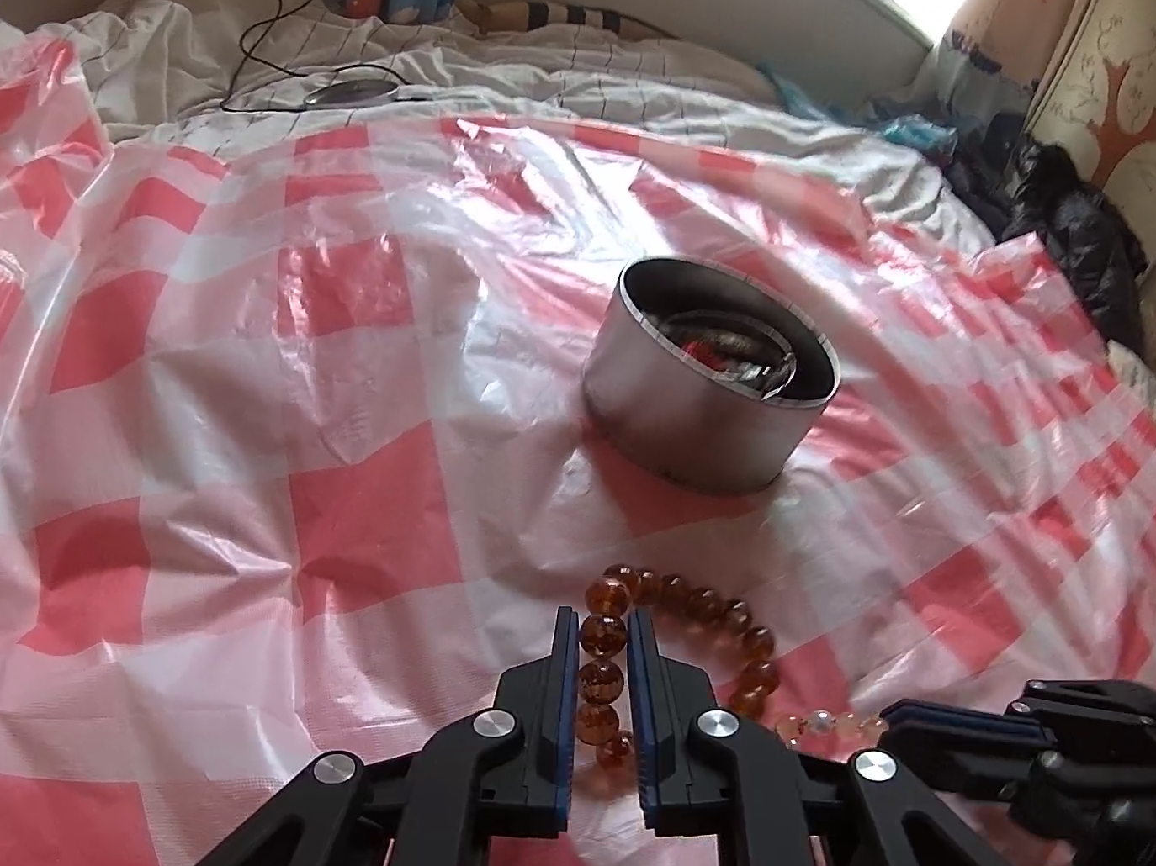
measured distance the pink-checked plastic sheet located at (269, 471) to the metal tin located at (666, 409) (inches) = 5
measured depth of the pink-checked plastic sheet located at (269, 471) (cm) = 15
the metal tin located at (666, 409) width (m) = 0.09
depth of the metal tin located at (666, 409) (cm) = 18
